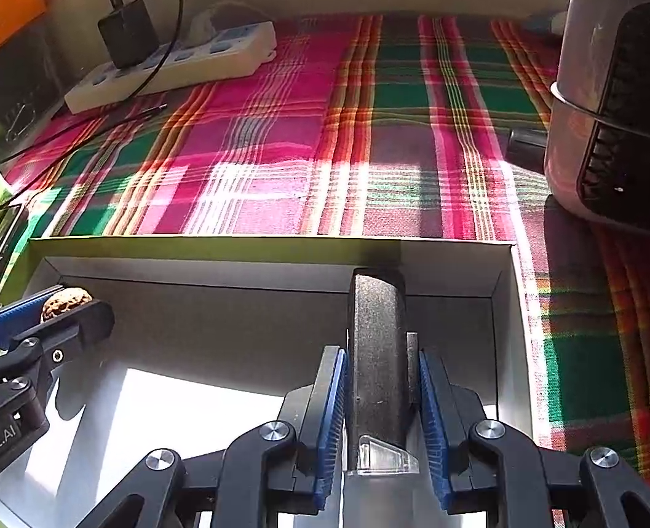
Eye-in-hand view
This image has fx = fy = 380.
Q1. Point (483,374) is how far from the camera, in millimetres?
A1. 121 mm from the camera.

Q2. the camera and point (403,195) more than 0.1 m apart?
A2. Yep

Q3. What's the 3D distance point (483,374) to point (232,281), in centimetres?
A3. roughly 10.5 cm

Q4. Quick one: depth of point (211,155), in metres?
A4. 0.227 m or so.

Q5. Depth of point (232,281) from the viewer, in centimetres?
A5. Looks like 15.5 cm.

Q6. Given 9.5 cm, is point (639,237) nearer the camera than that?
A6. Nope

